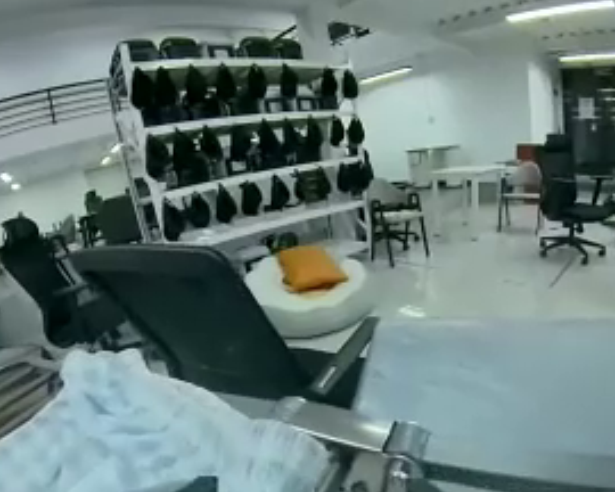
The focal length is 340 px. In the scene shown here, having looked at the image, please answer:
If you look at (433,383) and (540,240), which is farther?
(540,240)

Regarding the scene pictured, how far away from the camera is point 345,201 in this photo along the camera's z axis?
10.792ft

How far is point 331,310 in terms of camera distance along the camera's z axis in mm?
2139

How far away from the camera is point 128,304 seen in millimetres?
719

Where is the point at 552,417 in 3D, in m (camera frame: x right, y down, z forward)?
(0.386, 0.253, 0.422)

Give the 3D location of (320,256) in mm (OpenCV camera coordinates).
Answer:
(98, 77, 2681)

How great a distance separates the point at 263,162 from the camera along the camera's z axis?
2.769 meters

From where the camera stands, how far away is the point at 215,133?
2.466 m

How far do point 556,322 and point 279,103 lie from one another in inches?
105.09

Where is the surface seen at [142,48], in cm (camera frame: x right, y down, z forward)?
(-109.3, -136.4, 211.0)

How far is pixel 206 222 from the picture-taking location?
2391mm

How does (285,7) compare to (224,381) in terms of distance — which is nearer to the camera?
(224,381)

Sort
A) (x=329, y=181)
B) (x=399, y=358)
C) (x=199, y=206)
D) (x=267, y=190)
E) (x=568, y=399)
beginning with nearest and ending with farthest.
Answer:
(x=568, y=399), (x=399, y=358), (x=199, y=206), (x=267, y=190), (x=329, y=181)

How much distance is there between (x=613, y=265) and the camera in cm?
249.0

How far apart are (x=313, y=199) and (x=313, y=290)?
100.5 cm

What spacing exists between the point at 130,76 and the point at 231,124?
0.768m

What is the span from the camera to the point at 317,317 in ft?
6.994

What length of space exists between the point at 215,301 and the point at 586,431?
1.975 feet

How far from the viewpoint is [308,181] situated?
9.765 feet

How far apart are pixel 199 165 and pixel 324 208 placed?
1164 mm

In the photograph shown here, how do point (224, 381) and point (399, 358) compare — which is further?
point (224, 381)

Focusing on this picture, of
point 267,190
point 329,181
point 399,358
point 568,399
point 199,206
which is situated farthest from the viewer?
point 329,181

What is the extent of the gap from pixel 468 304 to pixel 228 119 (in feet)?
7.129
